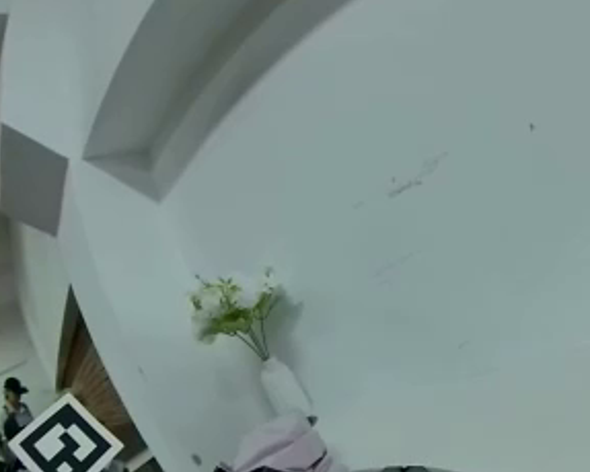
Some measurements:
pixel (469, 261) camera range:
13.3 in.
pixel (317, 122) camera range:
18.6 in.
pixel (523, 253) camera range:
11.5 in.
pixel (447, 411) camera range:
11.6 in.
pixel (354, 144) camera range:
17.1 in.
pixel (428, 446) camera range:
9.8 in.
